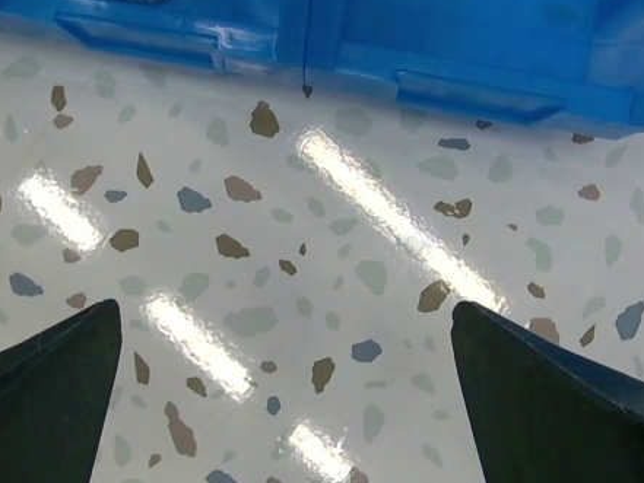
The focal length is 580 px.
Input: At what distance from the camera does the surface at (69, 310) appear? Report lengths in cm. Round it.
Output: about 30 centimetres
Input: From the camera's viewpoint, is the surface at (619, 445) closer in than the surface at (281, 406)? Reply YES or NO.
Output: YES
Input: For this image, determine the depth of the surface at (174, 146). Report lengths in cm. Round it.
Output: about 30 centimetres
